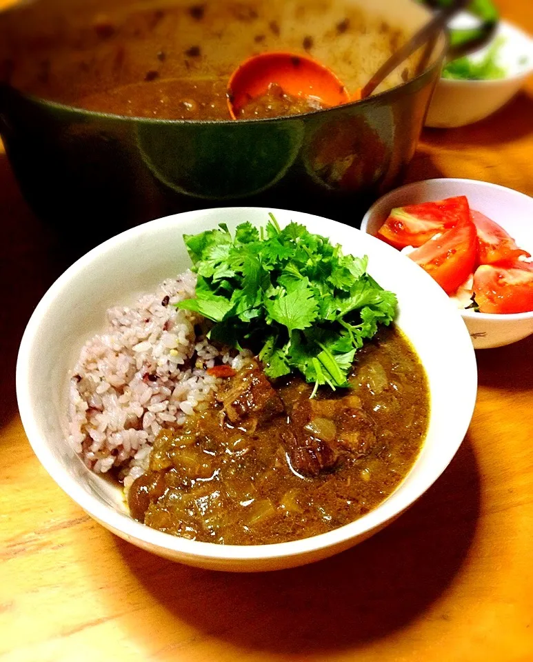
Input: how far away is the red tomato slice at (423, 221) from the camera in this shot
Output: Close to 51.2 centimeters.
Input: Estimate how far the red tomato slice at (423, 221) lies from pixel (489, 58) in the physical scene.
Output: Just about 20.2 centimeters.
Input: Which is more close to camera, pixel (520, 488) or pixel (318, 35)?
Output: Pixel (520, 488) is nearer the lens.
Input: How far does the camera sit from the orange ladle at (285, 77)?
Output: About 59.5 centimeters.
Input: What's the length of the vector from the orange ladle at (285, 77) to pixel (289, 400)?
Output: Around 26.7 centimeters.
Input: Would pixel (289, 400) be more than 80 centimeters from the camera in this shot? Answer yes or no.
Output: no
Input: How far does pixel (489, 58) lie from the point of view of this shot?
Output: Around 64.2 centimeters.
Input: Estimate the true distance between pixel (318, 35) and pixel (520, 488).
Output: It's about 34.8 centimeters.
